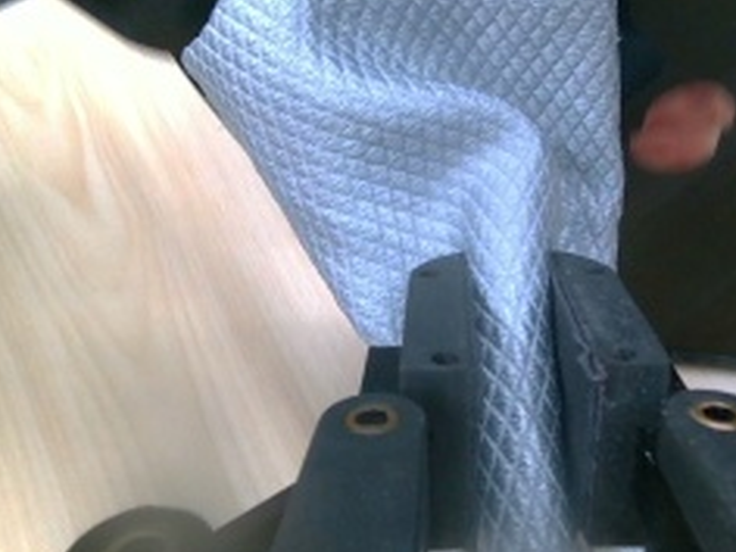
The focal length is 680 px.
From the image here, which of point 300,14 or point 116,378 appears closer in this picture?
point 300,14

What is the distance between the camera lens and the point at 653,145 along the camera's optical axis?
0.109 metres

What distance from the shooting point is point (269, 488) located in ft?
0.592

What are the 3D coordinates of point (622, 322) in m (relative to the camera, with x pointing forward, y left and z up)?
(0.079, -0.031, -0.006)

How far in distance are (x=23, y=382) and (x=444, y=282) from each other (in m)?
0.169

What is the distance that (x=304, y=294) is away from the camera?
8.16 inches

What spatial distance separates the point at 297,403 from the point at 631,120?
12.3 cm

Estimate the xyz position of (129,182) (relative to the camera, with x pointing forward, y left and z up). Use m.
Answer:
(0.247, 0.082, 0.033)

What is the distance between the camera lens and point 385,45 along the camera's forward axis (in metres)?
0.096

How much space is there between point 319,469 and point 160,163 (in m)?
0.204

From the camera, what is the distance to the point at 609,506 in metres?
0.077

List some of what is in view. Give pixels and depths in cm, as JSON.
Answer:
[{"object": "white waffle-weave cloth", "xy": [444, 116], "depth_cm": 9.7}]

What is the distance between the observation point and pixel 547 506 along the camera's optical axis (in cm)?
8.4

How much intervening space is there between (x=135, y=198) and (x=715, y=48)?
0.195 metres

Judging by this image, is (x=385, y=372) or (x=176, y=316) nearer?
(x=385, y=372)

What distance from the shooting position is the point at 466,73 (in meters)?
0.098

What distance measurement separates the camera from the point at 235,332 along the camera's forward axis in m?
0.206

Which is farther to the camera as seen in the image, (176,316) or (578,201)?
(176,316)
